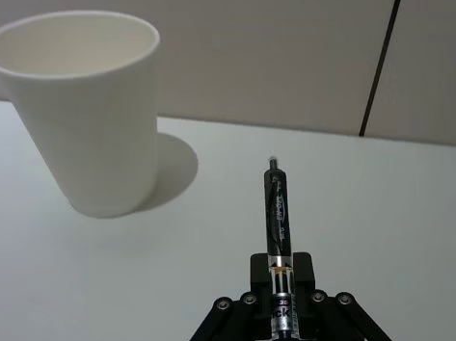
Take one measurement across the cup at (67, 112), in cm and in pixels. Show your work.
True size ≈ 12.1 cm
Endpoints: (66, 198), (70, 11)
Apparent size = √((70 − 66)² + (198 − 11)²) = 187 px
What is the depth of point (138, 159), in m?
0.242
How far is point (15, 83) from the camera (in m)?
0.183
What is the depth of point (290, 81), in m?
0.317
